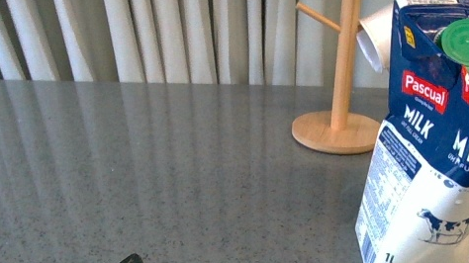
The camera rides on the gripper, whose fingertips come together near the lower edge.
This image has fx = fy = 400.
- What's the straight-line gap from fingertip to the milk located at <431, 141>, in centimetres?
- 17.6 cm.
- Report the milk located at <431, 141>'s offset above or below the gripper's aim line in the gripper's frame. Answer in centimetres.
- 3.4 cm down.
